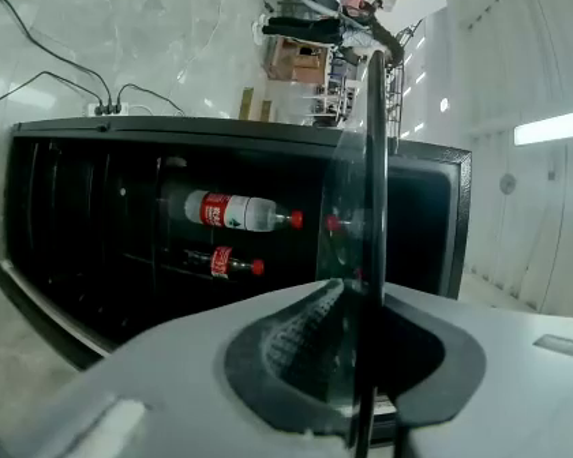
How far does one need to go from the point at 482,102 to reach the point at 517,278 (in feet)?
7.50

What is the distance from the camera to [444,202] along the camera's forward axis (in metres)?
0.20

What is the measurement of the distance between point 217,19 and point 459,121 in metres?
3.02

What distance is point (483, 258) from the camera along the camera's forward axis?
5.947 feet

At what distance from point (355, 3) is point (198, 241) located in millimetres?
3911

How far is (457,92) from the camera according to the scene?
69.92 inches

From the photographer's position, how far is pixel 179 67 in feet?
3.01

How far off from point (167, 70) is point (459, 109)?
10.654 feet

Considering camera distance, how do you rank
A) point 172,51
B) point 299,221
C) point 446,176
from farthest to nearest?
point 172,51
point 299,221
point 446,176

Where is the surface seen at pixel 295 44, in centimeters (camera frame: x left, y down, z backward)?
(2.5, -213.9, -184.6)

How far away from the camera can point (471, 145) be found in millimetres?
1912

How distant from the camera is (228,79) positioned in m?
1.41

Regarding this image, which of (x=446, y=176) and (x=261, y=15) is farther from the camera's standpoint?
(x=261, y=15)

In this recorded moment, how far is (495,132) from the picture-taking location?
4.698 feet

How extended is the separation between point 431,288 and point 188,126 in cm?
35.7

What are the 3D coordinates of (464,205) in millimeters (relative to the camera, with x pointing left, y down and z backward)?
(-207, -19, -184)

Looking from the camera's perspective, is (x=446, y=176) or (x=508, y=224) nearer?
(x=446, y=176)

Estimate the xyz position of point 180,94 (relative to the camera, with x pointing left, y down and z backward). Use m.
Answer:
(0.652, -0.721, -1.017)

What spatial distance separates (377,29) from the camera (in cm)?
119.7

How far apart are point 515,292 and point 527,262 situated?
0.36 m

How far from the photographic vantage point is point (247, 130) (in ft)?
0.70

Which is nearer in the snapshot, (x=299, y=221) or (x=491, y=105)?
(x=299, y=221)

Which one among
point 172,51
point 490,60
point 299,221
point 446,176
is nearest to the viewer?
point 446,176
